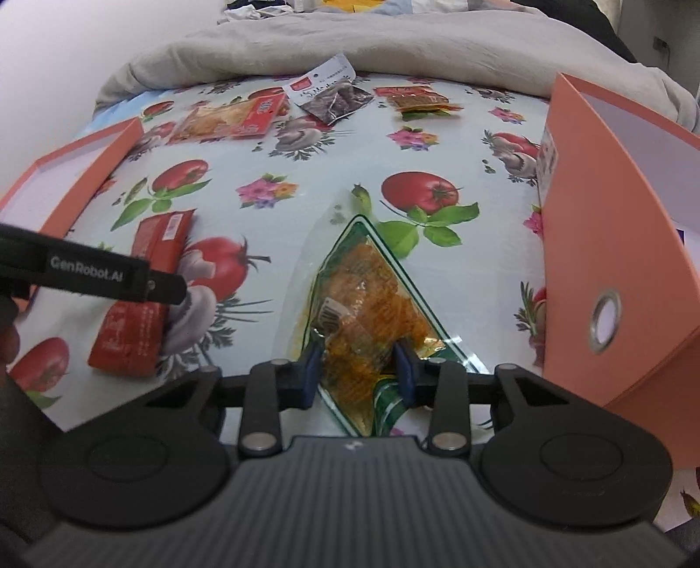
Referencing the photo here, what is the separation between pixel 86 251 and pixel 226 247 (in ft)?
0.444

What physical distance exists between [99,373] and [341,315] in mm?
174

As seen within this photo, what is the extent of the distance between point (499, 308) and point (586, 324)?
74mm

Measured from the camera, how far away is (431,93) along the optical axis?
1.454 feet

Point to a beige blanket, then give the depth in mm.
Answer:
[394,48], 473 mm

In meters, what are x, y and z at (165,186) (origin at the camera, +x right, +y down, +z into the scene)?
(-0.205, -0.090, 0.300)

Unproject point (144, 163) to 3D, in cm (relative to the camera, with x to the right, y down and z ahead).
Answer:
(-28.1, -14.1, 34.9)

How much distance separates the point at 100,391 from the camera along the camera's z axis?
15.1 cm

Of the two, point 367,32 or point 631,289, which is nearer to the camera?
point 631,289

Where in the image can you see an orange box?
[613,245]

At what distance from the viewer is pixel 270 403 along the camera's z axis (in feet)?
0.233

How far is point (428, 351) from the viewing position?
0.446 feet

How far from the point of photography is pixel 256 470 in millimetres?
47

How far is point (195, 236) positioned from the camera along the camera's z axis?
242mm

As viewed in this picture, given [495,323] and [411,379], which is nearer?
[411,379]

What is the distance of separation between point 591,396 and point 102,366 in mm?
261

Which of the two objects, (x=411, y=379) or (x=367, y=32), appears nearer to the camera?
(x=411, y=379)

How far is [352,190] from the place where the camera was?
0.916 ft

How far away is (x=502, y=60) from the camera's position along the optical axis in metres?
0.452
